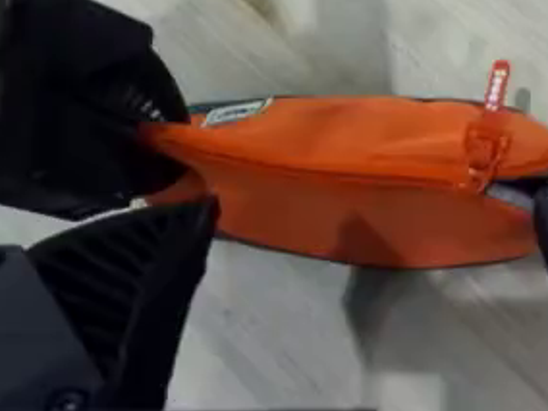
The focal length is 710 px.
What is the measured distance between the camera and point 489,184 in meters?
0.288

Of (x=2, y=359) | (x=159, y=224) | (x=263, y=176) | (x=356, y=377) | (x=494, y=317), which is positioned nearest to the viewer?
(x=2, y=359)

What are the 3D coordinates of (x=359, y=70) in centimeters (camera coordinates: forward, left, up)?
(40.0, -4.9, 7.8)

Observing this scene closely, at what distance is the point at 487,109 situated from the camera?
32.4 cm

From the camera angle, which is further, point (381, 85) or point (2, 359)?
point (381, 85)

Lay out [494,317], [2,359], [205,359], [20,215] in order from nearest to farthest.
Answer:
1. [2,359]
2. [494,317]
3. [205,359]
4. [20,215]

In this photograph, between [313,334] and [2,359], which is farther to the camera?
[313,334]

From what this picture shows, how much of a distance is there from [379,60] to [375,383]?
0.590 feet

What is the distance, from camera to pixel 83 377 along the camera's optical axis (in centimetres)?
12.1

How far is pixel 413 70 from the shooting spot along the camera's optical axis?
389 mm

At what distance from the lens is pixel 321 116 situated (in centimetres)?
33.6

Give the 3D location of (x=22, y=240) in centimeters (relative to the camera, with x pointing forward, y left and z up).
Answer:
(47.6, 15.7, -2.1)

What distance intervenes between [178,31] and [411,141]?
0.196 meters

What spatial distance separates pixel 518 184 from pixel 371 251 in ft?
0.271

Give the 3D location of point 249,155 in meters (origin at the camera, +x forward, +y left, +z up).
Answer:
(0.317, 0.010, 0.023)

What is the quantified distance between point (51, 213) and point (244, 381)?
0.159 m

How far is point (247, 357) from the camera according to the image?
1.368 ft

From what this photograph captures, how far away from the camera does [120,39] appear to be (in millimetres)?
315

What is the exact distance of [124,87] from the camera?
0.329m

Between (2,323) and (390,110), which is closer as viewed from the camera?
(2,323)

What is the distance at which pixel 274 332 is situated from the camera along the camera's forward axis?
0.412 m

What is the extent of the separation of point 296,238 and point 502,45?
0.510 ft
